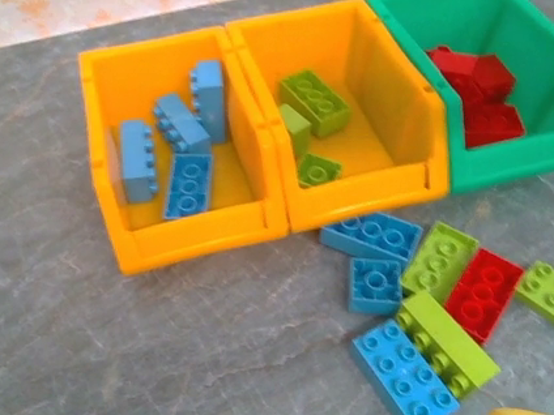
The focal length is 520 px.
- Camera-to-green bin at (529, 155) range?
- 39.9 cm
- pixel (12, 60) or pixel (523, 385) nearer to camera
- pixel (523, 385)
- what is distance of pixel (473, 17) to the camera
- 48.8 cm
